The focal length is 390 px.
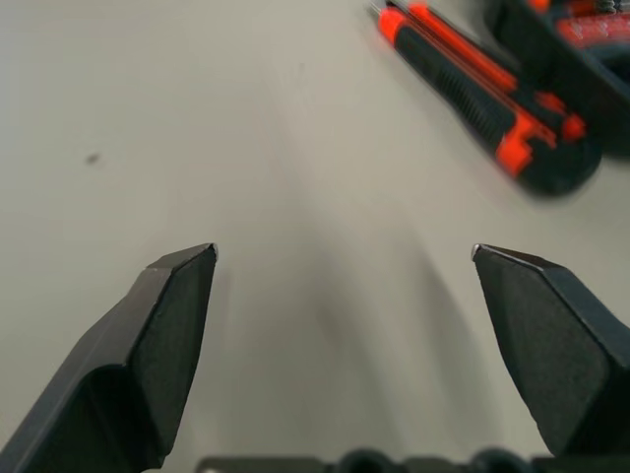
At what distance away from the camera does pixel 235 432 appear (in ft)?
0.316

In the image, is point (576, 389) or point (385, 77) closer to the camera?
point (576, 389)

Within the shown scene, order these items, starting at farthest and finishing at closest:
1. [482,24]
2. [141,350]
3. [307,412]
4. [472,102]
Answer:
[482,24] > [472,102] > [307,412] > [141,350]

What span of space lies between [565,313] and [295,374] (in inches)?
2.75

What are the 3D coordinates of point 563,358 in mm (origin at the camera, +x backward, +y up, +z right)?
(-67, -21, 44)

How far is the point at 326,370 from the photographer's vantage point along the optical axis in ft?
0.366

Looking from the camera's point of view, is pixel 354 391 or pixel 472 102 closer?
pixel 354 391

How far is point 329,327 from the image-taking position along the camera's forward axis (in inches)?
4.65

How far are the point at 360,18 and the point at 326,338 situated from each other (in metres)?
0.169

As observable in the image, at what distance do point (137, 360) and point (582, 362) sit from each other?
7.2 cm

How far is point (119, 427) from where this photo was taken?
0.201 feet

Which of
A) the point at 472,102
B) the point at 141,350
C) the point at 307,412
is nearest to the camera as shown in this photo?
the point at 141,350

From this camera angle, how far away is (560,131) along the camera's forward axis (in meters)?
0.155

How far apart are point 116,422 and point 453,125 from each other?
6.30 inches

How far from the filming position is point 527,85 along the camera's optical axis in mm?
169

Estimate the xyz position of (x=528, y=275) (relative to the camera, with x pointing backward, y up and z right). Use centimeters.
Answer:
(-7.8, -0.8, 4.3)

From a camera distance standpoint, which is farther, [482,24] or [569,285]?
[482,24]

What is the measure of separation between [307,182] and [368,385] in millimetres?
74

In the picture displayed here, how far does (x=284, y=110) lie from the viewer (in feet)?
0.531

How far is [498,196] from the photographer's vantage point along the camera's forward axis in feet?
0.488

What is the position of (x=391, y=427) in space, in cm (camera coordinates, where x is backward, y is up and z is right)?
(-10.5, -5.2, 2.1)

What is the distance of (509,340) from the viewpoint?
0.085m
